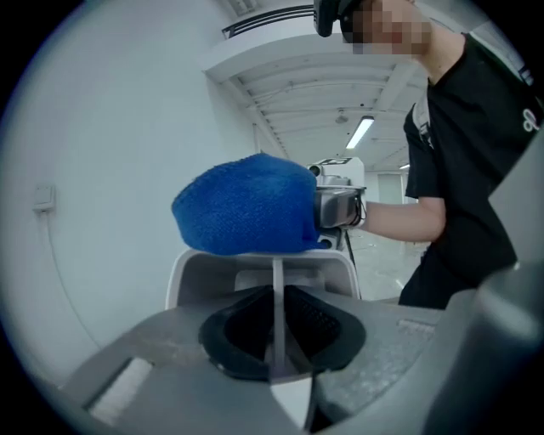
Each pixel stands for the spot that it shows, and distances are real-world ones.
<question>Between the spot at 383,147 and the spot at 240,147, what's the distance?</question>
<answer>approx. 3.60 m</answer>
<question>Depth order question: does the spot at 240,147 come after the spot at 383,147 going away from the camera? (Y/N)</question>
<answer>N</answer>
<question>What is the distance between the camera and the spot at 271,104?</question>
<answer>approx. 1.45 m</answer>
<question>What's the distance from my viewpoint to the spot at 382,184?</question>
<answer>approx. 3.98 m</answer>
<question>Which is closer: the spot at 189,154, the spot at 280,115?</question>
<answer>the spot at 189,154</answer>
